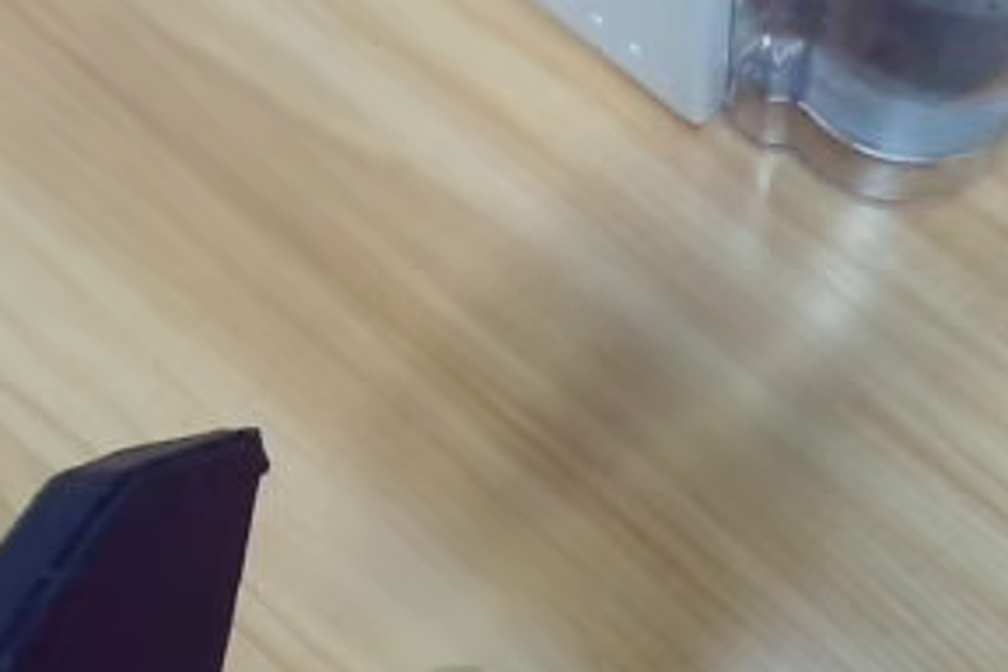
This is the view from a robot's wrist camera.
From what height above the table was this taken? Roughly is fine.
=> Approximately 0.27 metres
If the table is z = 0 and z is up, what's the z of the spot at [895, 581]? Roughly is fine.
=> Approximately 0.00 metres
